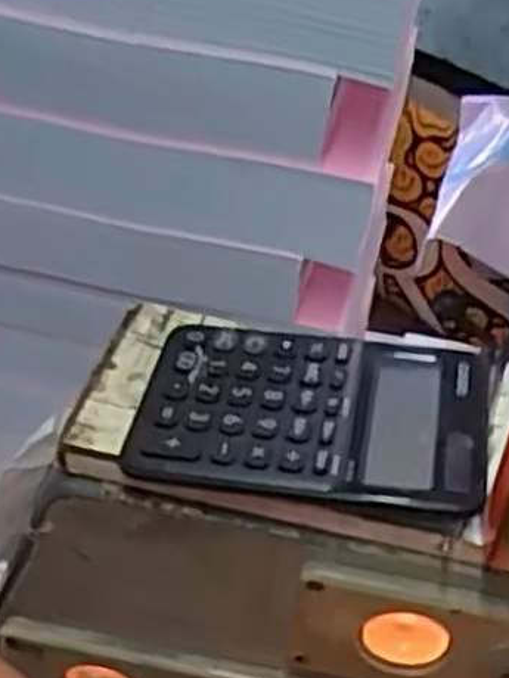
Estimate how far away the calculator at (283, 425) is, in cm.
45.3
